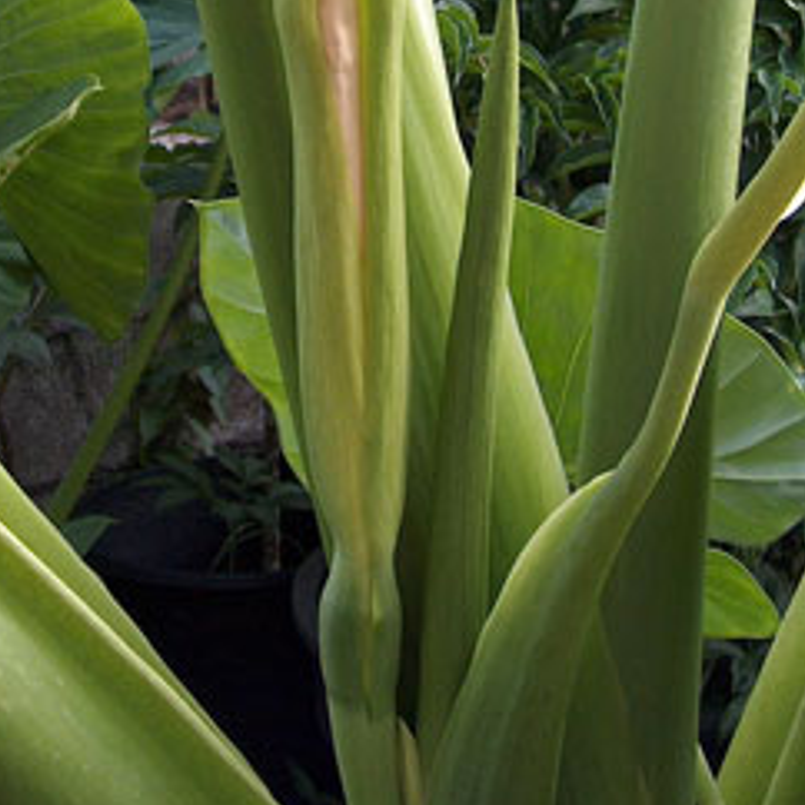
Seen from the camera, the black plastic pot at pixel column 217, row 630 lies at a depth of 6.9 feet.
